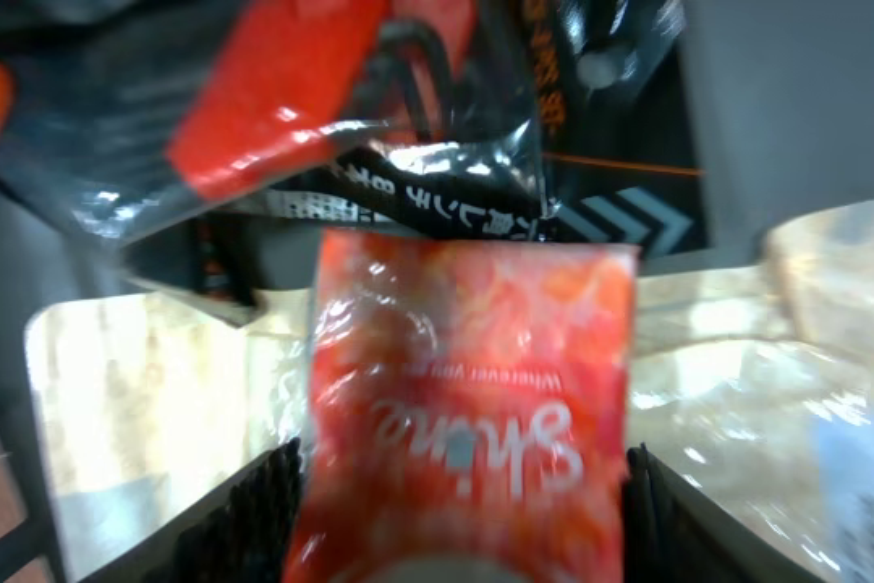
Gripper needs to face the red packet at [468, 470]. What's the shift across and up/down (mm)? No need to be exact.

3 mm right, 15 mm up.

